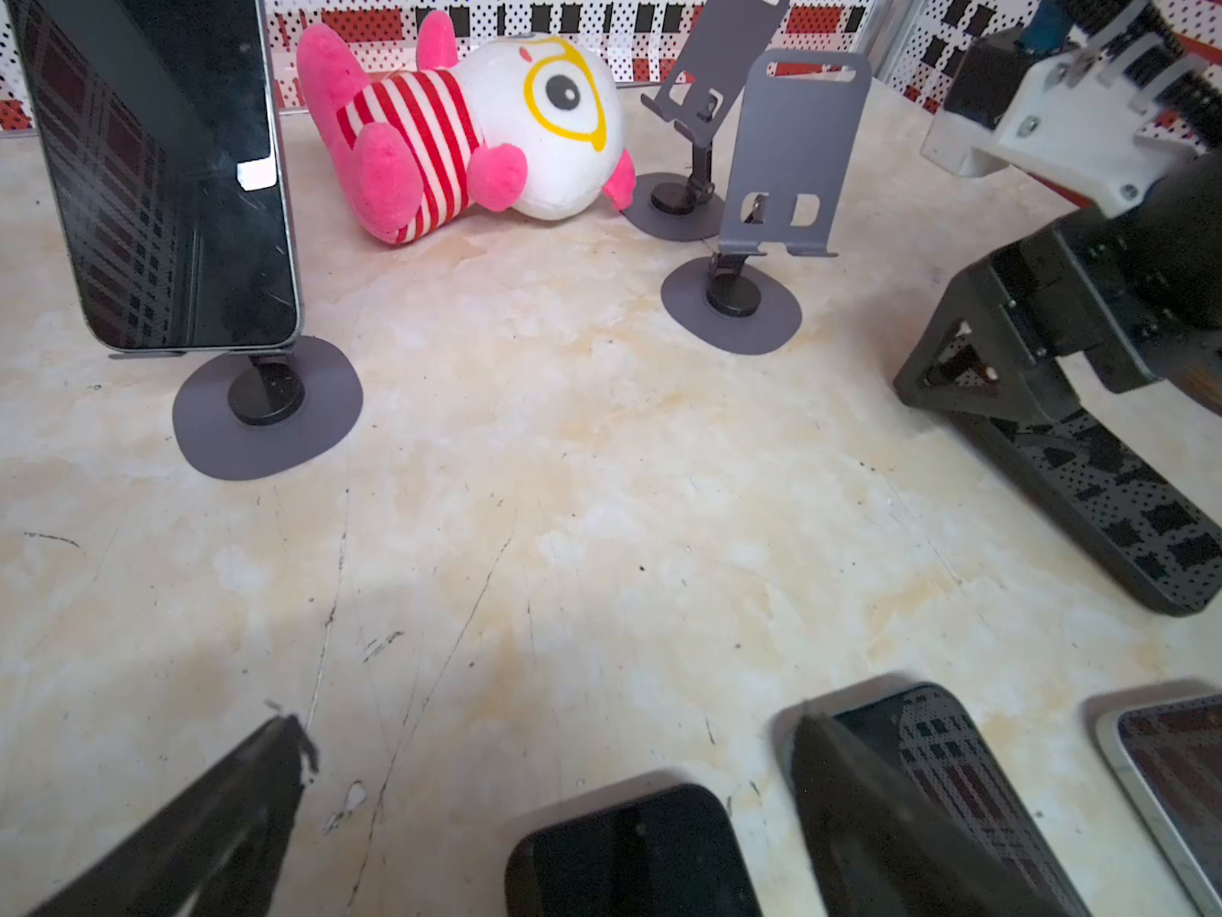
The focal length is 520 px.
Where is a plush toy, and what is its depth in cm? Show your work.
Pixel: (498, 128)
Edges: (322, 139), (615, 95)
Size in pixels = sqrt((615 - 322)^2 + (139 - 95)^2) = 296 px
Real size: about 17.5 cm
Distance from the camera = focal length * real size / size in pixels = 520 * 17.5 / 296 = 30.7 cm
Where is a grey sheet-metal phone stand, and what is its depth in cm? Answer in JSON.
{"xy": [737, 310], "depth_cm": 30.8}
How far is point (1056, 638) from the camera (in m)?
0.213
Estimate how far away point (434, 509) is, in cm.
22.5
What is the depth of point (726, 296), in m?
0.313
